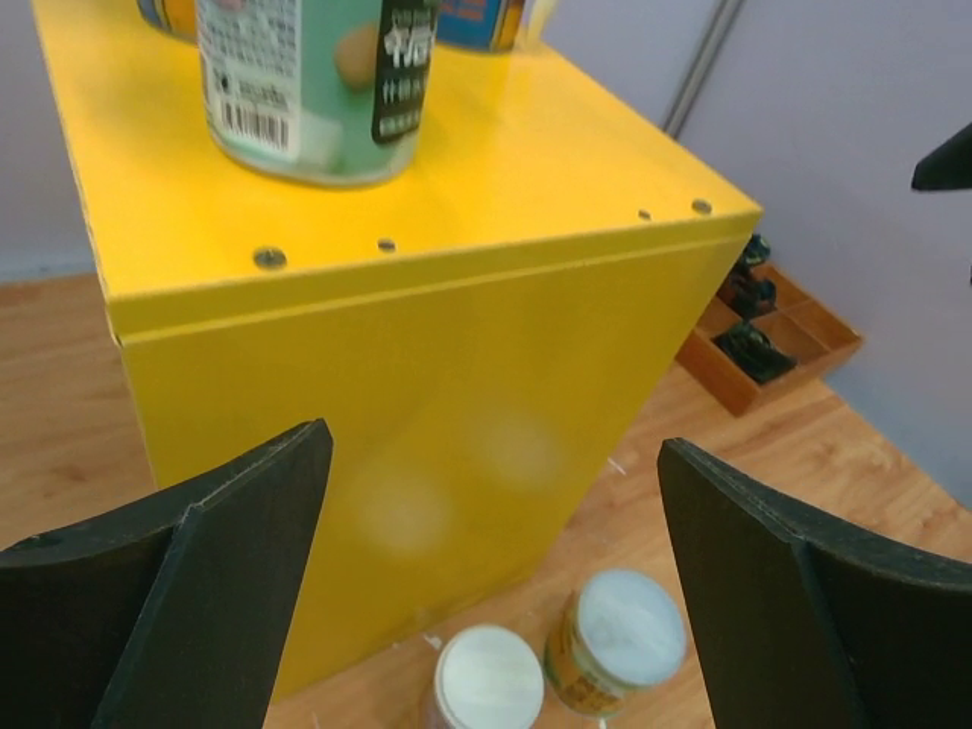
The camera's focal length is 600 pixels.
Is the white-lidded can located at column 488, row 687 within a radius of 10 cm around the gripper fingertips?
No.
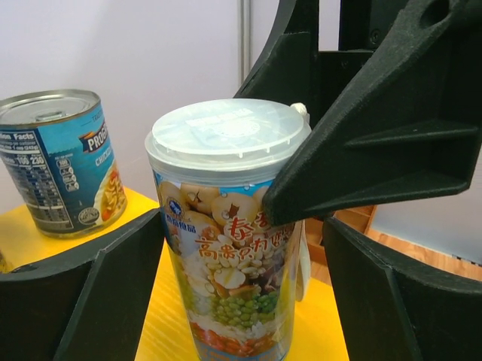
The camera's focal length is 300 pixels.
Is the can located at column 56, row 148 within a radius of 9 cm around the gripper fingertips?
No.
